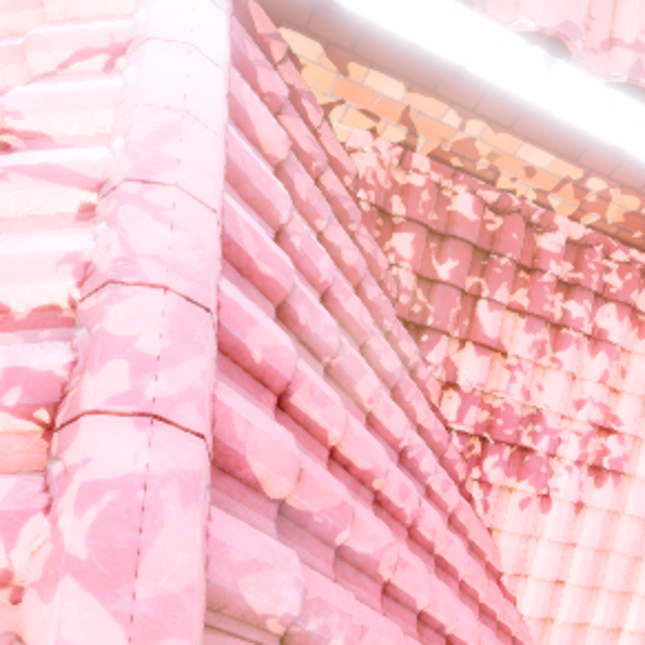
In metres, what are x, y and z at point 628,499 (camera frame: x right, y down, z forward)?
(2.21, 1.29, 4.94)

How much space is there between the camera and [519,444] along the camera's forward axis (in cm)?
460

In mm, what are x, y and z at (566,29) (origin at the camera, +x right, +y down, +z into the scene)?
(967, -1119, 3042)

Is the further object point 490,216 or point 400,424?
point 490,216

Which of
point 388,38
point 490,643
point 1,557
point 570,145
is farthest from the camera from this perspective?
point 570,145

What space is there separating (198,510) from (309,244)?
1.62 metres

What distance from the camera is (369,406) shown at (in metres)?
3.02

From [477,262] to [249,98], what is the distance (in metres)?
2.07

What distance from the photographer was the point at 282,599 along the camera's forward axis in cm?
171

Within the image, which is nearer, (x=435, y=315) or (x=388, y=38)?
(x=388, y=38)

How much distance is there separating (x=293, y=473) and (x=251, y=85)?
72.1 inches

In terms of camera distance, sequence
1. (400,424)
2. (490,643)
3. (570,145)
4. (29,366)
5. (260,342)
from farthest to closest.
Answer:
(570,145)
(490,643)
(400,424)
(260,342)
(29,366)

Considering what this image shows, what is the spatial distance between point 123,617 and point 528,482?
3784 millimetres

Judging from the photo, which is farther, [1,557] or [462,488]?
[462,488]

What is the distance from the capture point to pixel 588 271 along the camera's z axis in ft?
15.5

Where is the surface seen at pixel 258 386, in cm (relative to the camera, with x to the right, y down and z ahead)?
(-20, 21, 219)

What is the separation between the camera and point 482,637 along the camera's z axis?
3401 mm

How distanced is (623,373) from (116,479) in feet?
14.1

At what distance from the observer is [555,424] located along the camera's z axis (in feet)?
15.2

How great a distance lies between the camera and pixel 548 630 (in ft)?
15.5

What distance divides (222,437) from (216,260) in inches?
21.5

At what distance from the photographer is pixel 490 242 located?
4.51 metres

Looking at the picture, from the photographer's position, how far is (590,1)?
3.28 m
